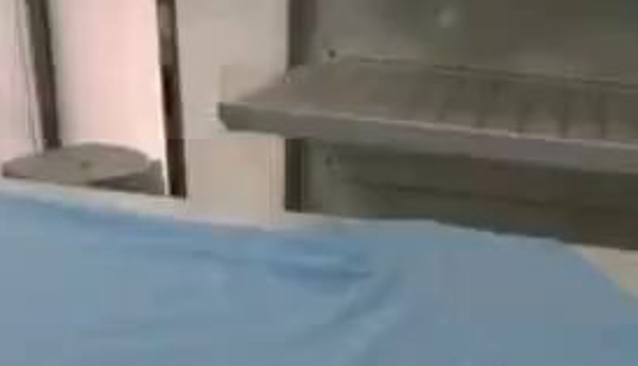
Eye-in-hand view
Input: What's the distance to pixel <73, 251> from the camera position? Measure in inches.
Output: around 19.0 inches
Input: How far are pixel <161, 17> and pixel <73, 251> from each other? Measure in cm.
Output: around 58.3 centimetres
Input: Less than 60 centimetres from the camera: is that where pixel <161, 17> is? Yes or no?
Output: no
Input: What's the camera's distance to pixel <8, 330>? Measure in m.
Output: around 0.392 metres
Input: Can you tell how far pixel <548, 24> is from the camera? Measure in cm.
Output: around 130.0 centimetres
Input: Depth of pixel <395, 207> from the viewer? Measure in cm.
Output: around 145.5 centimetres
